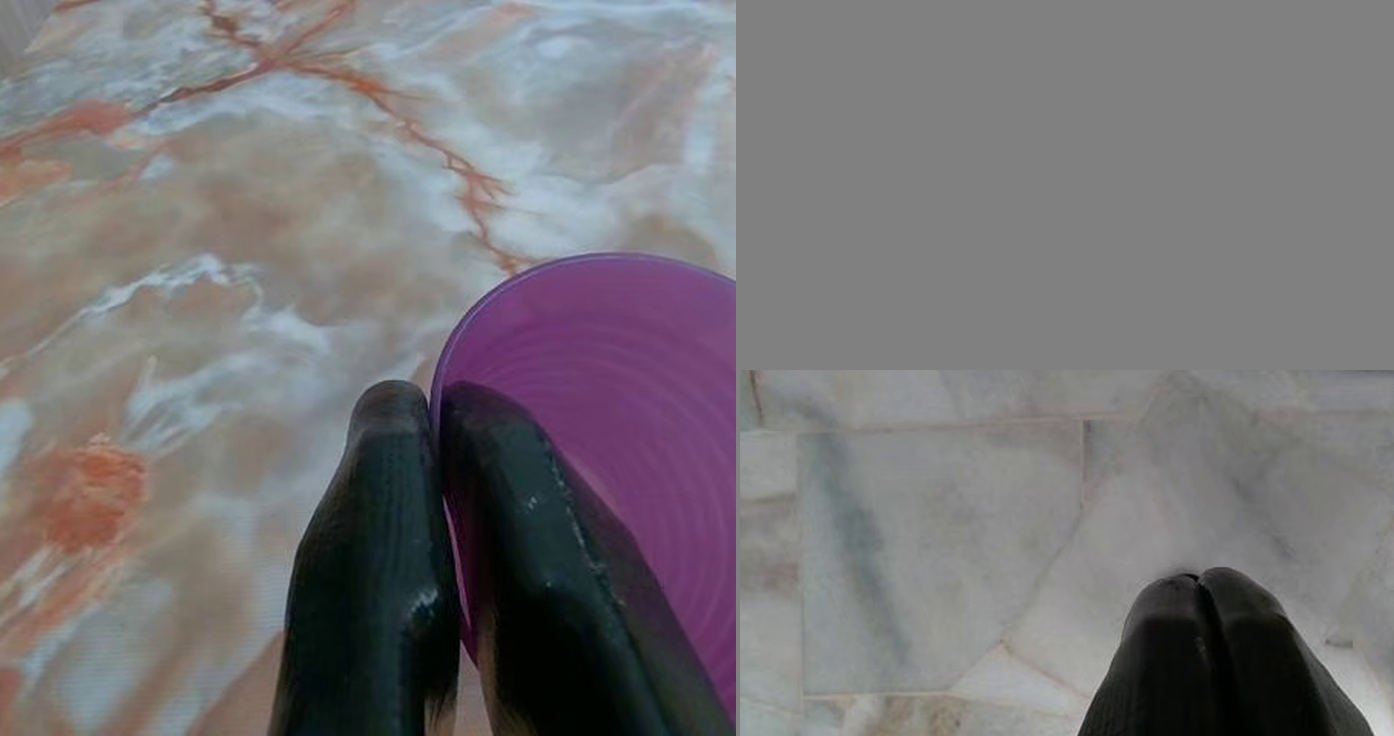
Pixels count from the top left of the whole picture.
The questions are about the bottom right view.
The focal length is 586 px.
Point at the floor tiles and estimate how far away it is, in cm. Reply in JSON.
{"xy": [950, 498], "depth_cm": 69.3}
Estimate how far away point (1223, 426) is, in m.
0.684
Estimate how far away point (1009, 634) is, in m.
0.687
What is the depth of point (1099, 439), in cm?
68.8
